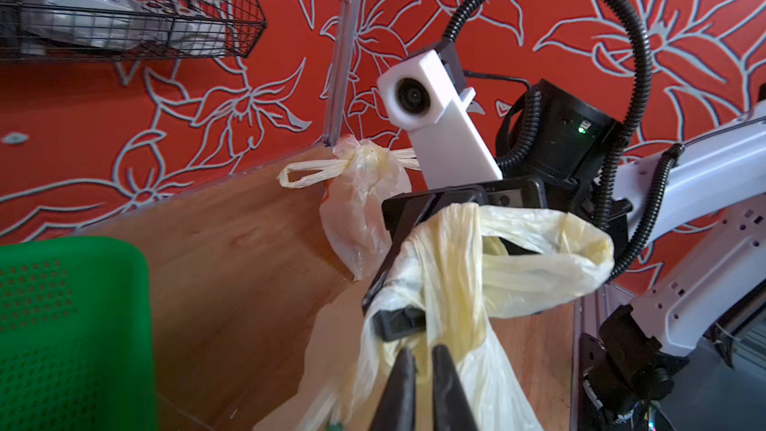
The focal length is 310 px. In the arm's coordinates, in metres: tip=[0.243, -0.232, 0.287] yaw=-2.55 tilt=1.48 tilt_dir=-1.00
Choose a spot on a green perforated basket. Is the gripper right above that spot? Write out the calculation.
Green perforated basket: at (63, 410)
Going straight down, the gripper lands: below the picture
Gap right in the picture ≈ -0.249 m
Gap up in the picture ≈ 0.077 m
Picture right, in the arm's axes = (cos(yaw), sin(yaw)) = (cos(-2.55), sin(-2.55)) = (-0.830, -0.558)
Picture up, in the arm's axes = (-sin(yaw), cos(yaw)) = (0.558, -0.830)
Move = gap right * picture right + gap up * picture up = -0.249 * (-0.830, -0.558) + 0.077 * (0.558, -0.830) = (0.250, 0.075) m
Target = tip + move = (0.243, -0.232) + (0.250, 0.075) = (0.493, -0.157) m
Length of the move = sqrt(0.250^2 + 0.075^2) = 0.261 m
Lined up (within 0.02 m)? 0.261 >= 0.02, so no
